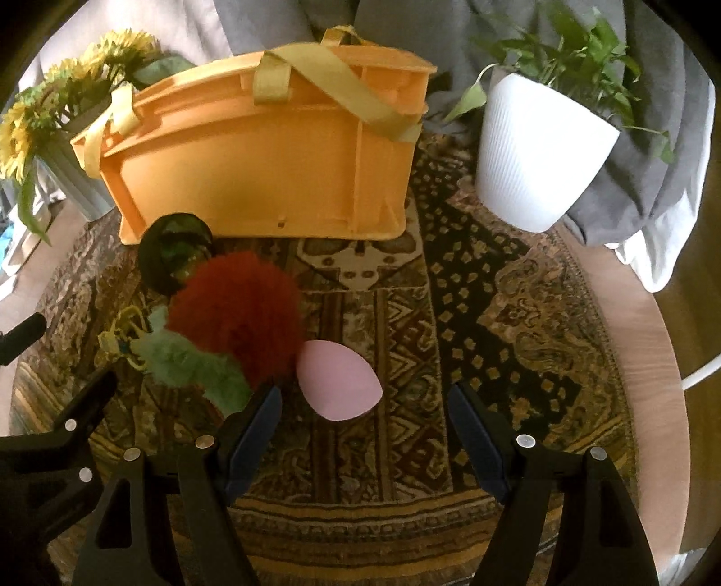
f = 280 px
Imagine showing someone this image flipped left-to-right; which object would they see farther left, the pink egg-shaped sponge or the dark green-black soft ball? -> The pink egg-shaped sponge.
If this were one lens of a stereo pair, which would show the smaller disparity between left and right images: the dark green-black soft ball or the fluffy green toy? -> The dark green-black soft ball.
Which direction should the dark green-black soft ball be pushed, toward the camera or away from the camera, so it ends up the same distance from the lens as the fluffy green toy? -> Toward the camera.
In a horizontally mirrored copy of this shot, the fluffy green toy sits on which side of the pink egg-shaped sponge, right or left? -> Right.
